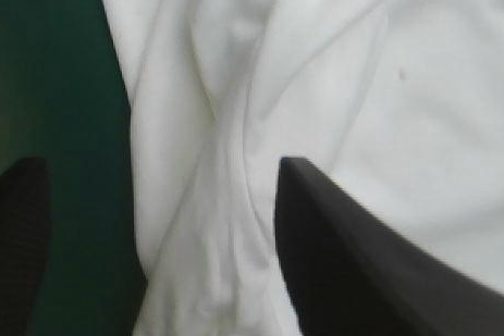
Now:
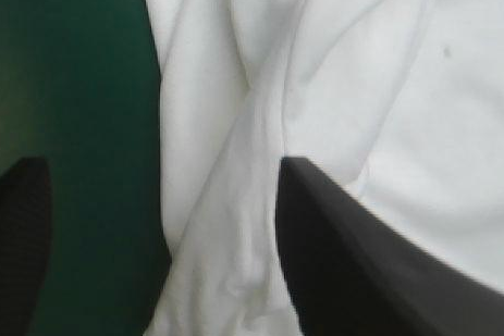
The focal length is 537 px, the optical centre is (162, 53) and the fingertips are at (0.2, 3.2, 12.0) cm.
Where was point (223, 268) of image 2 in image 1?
[194, 291]
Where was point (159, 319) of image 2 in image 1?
out of view
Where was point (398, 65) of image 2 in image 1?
[353, 94]
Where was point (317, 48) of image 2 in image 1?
[273, 87]
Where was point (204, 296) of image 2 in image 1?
[177, 318]
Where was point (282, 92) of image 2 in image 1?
[242, 129]
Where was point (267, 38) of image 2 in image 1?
[228, 74]
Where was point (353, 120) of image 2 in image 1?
[311, 148]
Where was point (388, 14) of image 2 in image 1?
[340, 50]
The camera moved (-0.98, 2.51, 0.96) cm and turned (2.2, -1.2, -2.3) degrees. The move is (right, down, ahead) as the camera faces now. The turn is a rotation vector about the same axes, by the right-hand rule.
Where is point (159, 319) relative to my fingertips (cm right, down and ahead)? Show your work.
Match in image 1: out of view, so can't triangulate
Depth ≈ 23.8 cm
Right of the camera = (x - centre x) · depth / focal length = (159 - 162) · 23.8 / 537 = -0.1 cm
Down from the camera = (y - centre y) · depth / focal length = (319 - 53) · 23.8 / 537 = 11.8 cm
Offset = (right, down, depth) - fingertips = (-0.1, 11.8, 23.8) - (0.2, 3.2, 12.0) = (-0.3, 8.6, 11.8) cm
Between the fingers? no
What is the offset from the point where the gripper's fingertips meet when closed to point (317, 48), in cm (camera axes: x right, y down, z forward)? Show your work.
Match in image 1: (273, 87)
Lens distortion: small
Corrected for the turn = (273, 87) rotated by (-2.2, 1.2, 2.3) degrees = (283, 113)
Disparity in y = 113 - 48 = 65 px
Pixels from centre = 113 - 53 = 60 px
Depth = (focal length · move down - pixels from centre · move ahead) / disparity = (537 · 2.51 - 60 · 0.96) / 65 = (1347.87 - 57.6) / 65 = 1290.27 / 65 = 19.9 cm
Right of the camera = (x - centre x) · depth / focal length = (317 - 162) · 19.9 / 537 = 5.7 cm
Down from the camera = (y - centre y) · depth / focal length = (48 - 53) · 19.9 / 537 = -0.2 cm
Offset = (right, down, depth) - fingertips = (5.7, -0.2, 19.9) - (0.2, 3.2, 12.0) = (5.5, -3.4, 7.9) cm
Between the fingers? no
